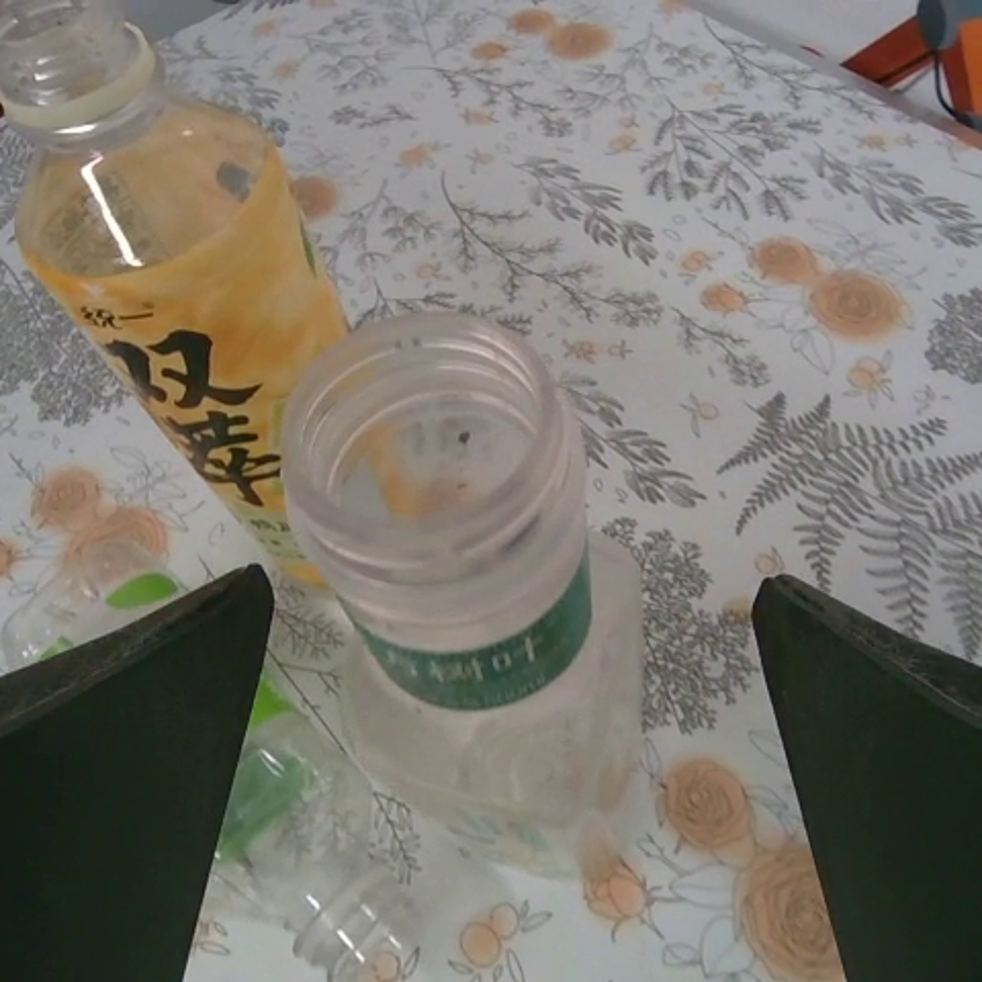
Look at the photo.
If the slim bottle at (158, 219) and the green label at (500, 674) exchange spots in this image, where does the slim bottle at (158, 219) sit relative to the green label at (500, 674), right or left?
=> right
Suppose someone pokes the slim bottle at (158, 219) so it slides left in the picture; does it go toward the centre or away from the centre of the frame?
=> away from the centre
